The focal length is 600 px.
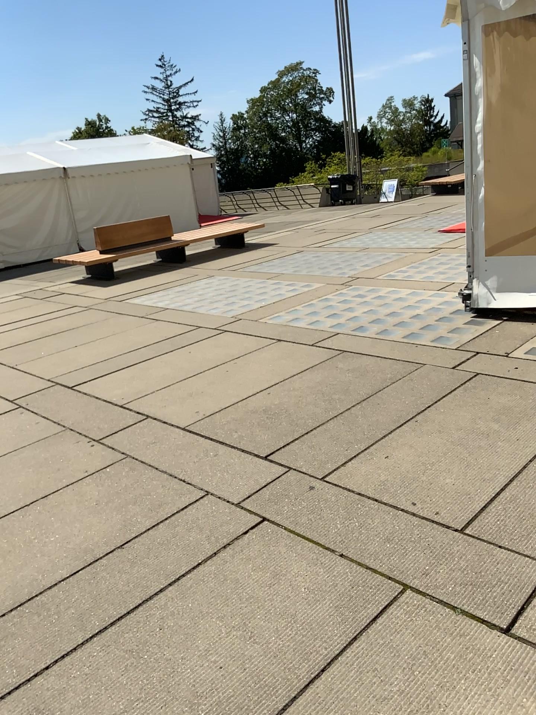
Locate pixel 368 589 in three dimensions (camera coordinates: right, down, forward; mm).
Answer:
(375, 883, 2201)

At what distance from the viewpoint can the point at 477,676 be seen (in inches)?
70.8

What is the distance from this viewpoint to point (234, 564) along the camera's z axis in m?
2.44

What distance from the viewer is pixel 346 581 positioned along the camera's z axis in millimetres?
2262

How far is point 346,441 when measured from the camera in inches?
132

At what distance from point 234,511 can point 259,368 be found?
200 cm

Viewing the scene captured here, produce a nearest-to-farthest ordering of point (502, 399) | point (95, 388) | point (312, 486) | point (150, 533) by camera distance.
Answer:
1. point (150, 533)
2. point (312, 486)
3. point (502, 399)
4. point (95, 388)

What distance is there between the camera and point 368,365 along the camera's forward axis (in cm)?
448

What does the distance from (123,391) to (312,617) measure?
2881mm

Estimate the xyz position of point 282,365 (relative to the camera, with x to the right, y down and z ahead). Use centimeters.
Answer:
(12, 13, 472)

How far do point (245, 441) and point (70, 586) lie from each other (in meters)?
1.33

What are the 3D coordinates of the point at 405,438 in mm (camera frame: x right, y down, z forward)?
(762, 490, 3297)

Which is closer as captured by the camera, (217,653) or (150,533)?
(217,653)

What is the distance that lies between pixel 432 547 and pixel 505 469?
703 millimetres

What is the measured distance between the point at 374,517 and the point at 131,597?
3.51 ft

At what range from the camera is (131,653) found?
2.04 m

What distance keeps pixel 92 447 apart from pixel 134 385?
105 cm

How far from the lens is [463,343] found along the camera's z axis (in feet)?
15.4

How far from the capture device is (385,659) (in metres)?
1.89

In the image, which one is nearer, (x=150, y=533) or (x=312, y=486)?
(x=150, y=533)

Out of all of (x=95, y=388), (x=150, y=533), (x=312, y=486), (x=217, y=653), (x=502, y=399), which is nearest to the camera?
(x=217, y=653)

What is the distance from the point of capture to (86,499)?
3.07 meters
